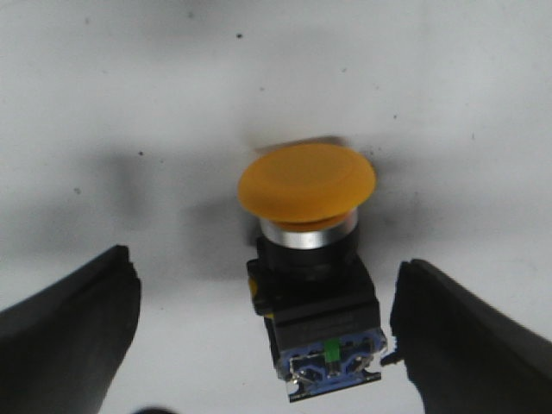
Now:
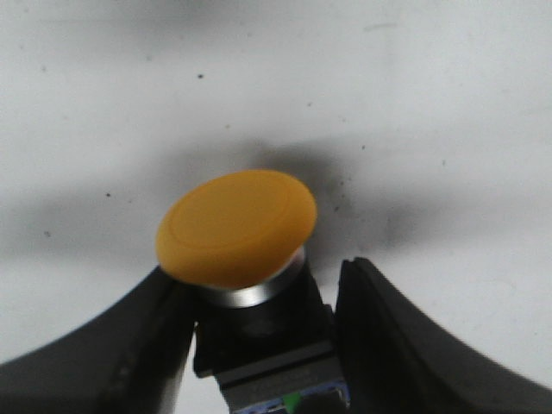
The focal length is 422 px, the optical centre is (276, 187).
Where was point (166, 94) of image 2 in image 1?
[205, 53]
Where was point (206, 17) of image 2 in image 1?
out of view
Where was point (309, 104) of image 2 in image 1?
[344, 71]
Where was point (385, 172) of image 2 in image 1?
[415, 144]
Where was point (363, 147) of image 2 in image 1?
[395, 117]
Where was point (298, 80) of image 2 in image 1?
[335, 45]
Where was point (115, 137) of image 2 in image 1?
[152, 96]
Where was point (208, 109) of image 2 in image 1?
[245, 71]
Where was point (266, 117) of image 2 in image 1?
[301, 82]
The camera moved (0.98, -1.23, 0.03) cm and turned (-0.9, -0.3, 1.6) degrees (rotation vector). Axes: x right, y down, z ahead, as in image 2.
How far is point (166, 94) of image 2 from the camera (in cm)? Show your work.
In image 1: (205, 53)
Lens distortion: small
Without the rotation = (205, 53) rotated by (0.9, 0.3, -1.6) degrees = (203, 48)
Disparity in y = 48 - 94 = -46 px
Pixels from centre = 48 - 187 = -139 px
Depth = (focal length * move down - pixels from centre * move ahead) / disparity = (422 * (-1.23) - (-139) * 0.03) / (-46) = (-519.06 - (-4.17)) / (-46) = -514.89 / (-46) = 11.2 cm
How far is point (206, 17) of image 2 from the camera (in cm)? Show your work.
In image 1: out of view, so can't triangulate
Depth by eye ≈ 10.7 cm
